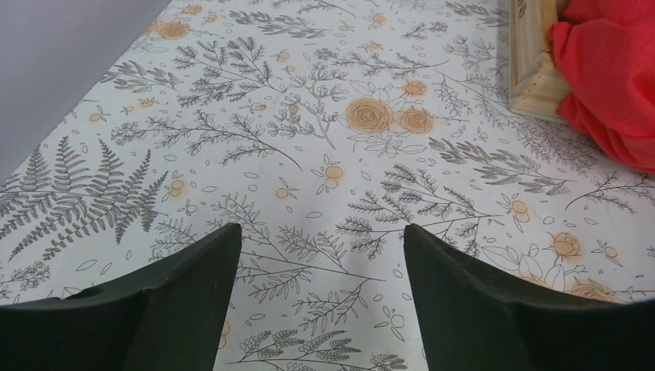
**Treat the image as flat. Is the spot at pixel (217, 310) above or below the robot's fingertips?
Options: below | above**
below

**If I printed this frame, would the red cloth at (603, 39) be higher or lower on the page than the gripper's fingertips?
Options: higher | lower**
higher

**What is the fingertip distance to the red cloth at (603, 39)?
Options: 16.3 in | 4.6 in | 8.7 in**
8.7 in

